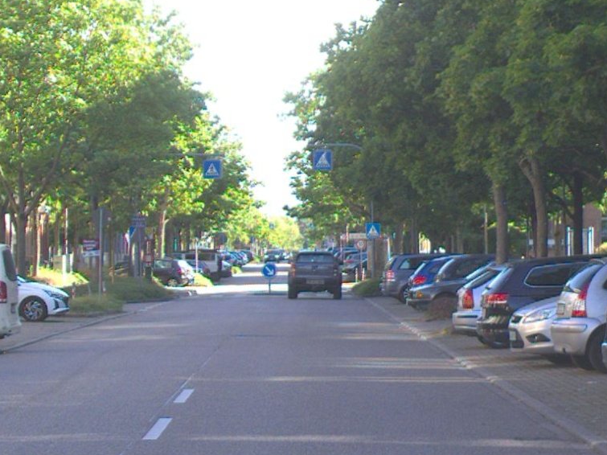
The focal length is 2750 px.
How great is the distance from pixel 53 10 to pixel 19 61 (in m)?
2.17

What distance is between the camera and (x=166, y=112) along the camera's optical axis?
74551 millimetres

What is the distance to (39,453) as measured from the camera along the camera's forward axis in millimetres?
21509

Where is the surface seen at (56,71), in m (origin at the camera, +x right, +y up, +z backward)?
(-7.00, 4.38, -78.34)

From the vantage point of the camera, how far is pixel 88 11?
254ft

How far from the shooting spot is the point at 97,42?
74.7m

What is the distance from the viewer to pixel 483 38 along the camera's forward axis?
2019 inches

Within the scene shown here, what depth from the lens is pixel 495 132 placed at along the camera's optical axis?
50.7 m

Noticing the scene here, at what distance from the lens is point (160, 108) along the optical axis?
256 feet

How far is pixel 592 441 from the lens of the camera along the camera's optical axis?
2297 cm

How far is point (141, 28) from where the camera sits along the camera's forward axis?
73.9 metres

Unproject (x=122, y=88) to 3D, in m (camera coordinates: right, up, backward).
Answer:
(-4.89, 3.72, -74.64)

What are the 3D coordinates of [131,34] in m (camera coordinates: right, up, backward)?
(-4.56, 5.09, -73.19)
